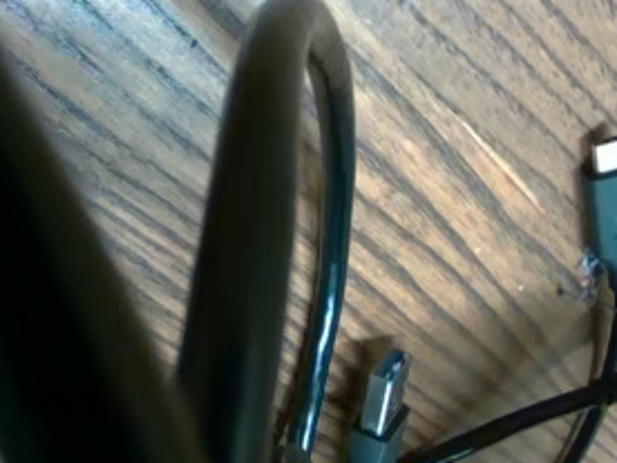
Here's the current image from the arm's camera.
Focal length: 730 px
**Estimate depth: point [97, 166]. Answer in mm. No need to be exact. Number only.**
103

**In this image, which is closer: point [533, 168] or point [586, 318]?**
point [533, 168]

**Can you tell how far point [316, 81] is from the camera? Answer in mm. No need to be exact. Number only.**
113

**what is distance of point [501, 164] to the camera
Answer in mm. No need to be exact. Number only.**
139

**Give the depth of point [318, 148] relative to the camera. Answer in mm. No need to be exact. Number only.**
119

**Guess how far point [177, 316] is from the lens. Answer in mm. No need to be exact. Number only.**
122

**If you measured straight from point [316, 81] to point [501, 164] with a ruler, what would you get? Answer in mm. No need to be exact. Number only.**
45

